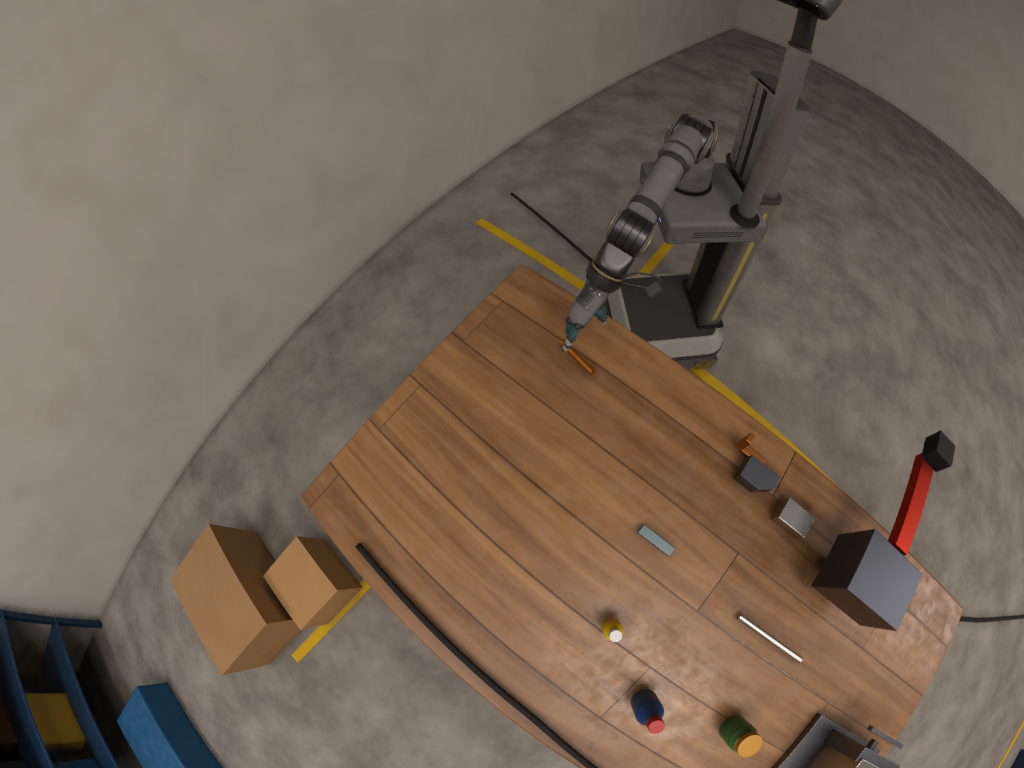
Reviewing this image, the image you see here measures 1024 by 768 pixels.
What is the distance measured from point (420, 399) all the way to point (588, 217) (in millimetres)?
1745

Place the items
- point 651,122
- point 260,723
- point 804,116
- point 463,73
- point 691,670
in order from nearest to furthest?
point 691,670 → point 804,116 → point 260,723 → point 463,73 → point 651,122

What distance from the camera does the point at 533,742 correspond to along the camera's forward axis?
113.9 centimetres

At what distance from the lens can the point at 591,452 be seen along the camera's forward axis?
0.77m

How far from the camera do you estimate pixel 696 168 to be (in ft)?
2.81

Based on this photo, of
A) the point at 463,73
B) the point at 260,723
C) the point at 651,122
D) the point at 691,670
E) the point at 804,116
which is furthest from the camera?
the point at 651,122

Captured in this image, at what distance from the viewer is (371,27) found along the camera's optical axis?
4.107ft

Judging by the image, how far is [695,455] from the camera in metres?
0.73

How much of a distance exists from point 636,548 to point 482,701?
1188 millimetres

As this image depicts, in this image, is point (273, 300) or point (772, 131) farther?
point (273, 300)

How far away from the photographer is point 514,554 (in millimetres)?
707

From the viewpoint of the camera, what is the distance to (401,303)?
81.40 inches

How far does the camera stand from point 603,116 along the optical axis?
2594mm

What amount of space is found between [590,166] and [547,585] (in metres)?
2.51

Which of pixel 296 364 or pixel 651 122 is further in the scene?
pixel 651 122

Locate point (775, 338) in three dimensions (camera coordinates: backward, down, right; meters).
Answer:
(-1.677, -0.229, 1.328)

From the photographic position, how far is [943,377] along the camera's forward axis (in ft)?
4.55

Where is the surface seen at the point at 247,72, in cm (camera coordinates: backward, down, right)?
(-101.0, -129.5, -110.0)

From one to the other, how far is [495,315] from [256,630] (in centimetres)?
152.7

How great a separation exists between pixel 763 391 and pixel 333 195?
236.9 cm

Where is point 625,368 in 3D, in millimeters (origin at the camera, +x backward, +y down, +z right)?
(-825, -33, 244)

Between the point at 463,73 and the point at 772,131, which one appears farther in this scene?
the point at 463,73

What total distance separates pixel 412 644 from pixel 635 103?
398.3cm
